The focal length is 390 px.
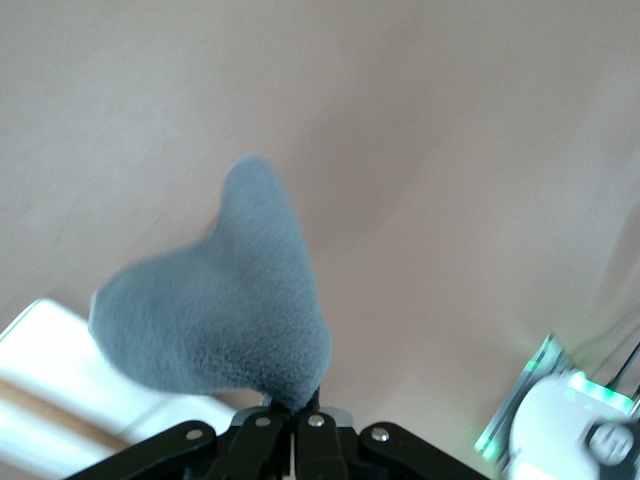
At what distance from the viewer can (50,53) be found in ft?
0.956

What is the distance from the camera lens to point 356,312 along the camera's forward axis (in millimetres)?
422

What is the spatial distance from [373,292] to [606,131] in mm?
477

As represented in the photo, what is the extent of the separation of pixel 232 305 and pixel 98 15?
29.2 centimetres

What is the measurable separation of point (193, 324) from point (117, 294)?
4.9 cm

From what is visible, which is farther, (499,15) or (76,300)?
(499,15)

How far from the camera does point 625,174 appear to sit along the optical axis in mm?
626

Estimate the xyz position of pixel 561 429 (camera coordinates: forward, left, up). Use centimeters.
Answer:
(48.8, -30.3, -23.5)

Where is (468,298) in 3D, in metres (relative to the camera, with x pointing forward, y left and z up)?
(0.493, -0.185, -0.069)

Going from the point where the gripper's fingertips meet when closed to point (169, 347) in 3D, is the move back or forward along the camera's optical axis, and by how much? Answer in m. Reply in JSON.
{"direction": "back", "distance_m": 0.019}

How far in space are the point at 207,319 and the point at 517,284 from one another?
0.495 metres

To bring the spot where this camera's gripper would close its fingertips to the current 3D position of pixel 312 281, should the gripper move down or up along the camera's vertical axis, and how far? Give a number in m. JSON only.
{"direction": "up", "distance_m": 0.047}

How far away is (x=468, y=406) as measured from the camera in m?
0.505

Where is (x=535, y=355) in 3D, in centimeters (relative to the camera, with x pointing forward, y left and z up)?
(55.8, -30.8, -16.1)

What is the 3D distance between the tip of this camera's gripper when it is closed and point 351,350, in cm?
26.7

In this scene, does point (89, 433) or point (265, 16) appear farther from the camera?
point (265, 16)

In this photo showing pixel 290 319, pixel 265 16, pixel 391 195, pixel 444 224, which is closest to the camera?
pixel 290 319

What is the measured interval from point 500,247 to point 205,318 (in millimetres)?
460

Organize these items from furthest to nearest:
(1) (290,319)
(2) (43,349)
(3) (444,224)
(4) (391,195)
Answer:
(3) (444,224) > (4) (391,195) > (2) (43,349) > (1) (290,319)

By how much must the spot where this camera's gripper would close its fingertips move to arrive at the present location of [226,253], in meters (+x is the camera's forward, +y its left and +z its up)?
(0.013, 0.034, 0.058)

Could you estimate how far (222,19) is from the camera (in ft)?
1.125

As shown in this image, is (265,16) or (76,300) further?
(265,16)

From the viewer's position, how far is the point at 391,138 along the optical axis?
16.81 inches

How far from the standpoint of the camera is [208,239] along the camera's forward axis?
20.2 cm

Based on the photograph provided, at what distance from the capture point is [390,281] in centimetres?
43.9

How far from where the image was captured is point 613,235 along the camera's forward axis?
0.623 m

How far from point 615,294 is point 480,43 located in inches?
18.43
